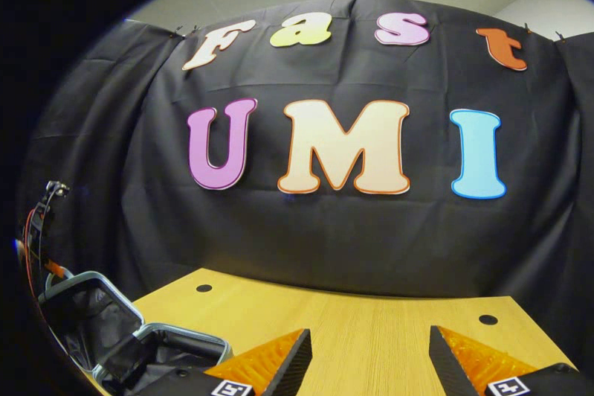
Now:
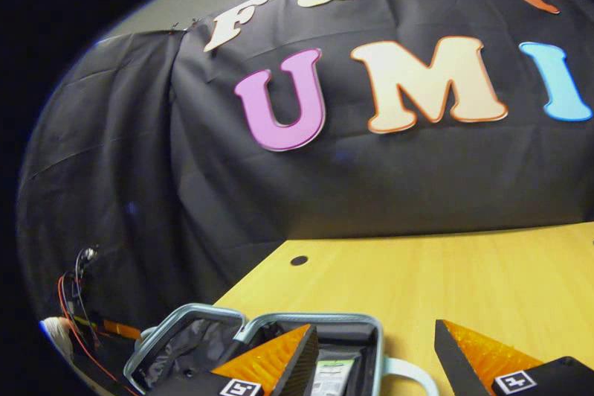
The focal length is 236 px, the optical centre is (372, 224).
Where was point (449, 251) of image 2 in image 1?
[326, 309]
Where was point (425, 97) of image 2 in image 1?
[333, 164]
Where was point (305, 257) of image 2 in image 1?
[209, 286]
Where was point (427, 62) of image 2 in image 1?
[346, 128]
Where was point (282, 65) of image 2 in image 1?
[226, 109]
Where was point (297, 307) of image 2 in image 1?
[188, 324]
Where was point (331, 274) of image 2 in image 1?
[225, 305]
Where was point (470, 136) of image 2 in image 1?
[367, 207]
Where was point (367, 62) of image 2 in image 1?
[294, 120]
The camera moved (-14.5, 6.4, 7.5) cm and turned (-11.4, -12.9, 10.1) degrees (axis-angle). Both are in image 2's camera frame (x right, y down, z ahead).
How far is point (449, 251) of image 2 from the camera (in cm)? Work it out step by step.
Match in image 1: (326, 309)
Lens distortion: too large to triangulate
Depth by eye ≈ 58.2 cm
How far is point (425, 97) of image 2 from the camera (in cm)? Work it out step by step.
Match in image 1: (333, 164)
Lens distortion: too large to triangulate
Depth by eye ≈ 50.3 cm
